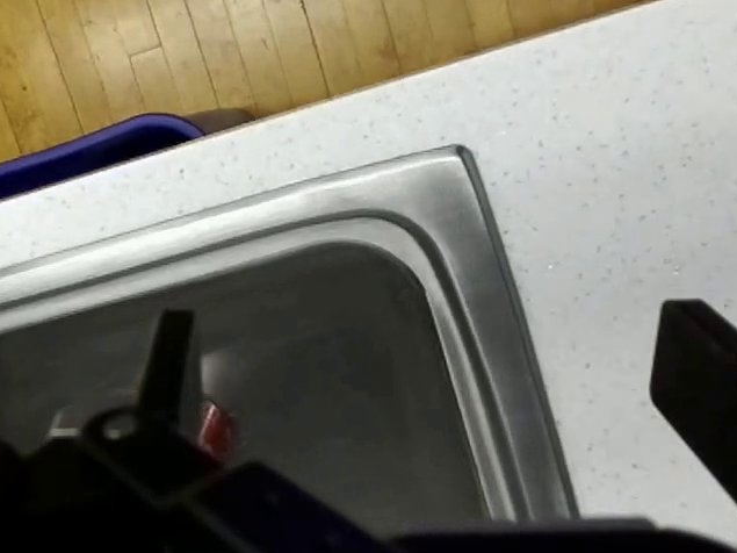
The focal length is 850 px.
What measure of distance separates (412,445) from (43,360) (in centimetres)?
29.9

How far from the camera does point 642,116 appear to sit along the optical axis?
46.7 centimetres

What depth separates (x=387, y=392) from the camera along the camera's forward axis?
0.659m

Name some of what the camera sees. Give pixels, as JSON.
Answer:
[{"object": "can", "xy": [216, 431]}]

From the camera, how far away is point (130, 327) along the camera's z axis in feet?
2.124

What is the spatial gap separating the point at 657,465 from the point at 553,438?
62 mm

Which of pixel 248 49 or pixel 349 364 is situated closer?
pixel 349 364

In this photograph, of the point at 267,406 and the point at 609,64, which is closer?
the point at 609,64

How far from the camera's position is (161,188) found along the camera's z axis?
1.605 feet

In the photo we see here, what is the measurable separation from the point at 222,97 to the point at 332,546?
129.8 cm

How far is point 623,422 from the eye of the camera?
51.6 cm

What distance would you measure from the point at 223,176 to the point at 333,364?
8.57 inches

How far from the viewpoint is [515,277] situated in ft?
1.623

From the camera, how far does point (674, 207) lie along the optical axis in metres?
0.480

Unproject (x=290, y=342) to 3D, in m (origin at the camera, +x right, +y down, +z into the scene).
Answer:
(-0.061, 0.050, 0.650)

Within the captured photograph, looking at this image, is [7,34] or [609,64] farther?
[7,34]

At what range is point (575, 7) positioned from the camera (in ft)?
4.162

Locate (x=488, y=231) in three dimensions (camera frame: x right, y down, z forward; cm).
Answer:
(6.6, -2.5, 48.5)
